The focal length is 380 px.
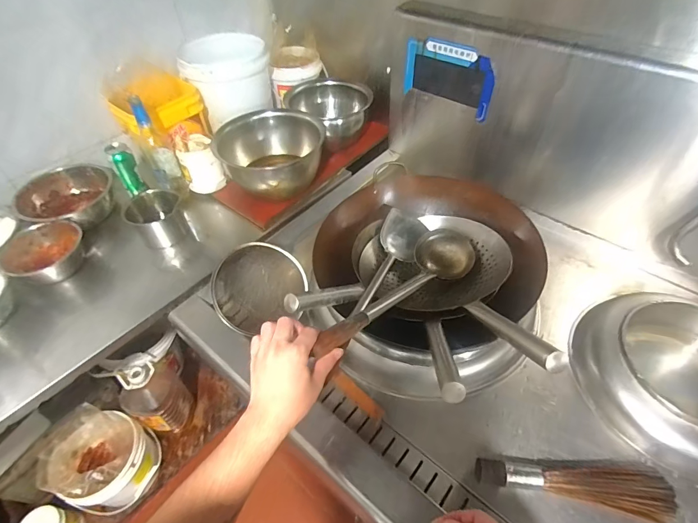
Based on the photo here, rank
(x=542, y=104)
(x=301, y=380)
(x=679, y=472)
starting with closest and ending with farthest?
(x=301, y=380) < (x=679, y=472) < (x=542, y=104)

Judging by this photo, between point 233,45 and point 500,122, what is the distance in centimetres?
82.2

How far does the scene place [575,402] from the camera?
747mm

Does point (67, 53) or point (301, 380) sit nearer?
point (301, 380)

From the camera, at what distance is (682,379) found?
790mm

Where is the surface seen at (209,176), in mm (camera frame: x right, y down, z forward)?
(-392, -239, 1059)

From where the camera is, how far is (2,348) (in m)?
0.858

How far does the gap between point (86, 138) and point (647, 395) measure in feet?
4.978

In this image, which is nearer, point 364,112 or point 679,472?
point 679,472

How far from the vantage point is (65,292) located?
92.0 cm

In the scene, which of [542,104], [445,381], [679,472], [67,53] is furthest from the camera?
[67,53]

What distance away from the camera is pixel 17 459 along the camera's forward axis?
106.6 centimetres

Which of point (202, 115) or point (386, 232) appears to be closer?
point (386, 232)

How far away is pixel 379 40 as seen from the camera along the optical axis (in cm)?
124.8

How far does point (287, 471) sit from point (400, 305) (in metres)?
0.906

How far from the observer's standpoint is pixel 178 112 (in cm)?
106.2

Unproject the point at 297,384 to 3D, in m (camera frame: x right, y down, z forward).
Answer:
(-0.062, 0.149, 0.454)

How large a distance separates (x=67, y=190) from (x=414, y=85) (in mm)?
1052

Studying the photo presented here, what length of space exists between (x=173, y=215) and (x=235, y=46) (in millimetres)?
590

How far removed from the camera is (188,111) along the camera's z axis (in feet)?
3.535

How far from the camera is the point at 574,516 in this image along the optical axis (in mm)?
607

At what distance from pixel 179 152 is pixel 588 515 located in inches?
45.92

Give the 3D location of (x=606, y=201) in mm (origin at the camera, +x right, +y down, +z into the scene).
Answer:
(664, -156, 971)
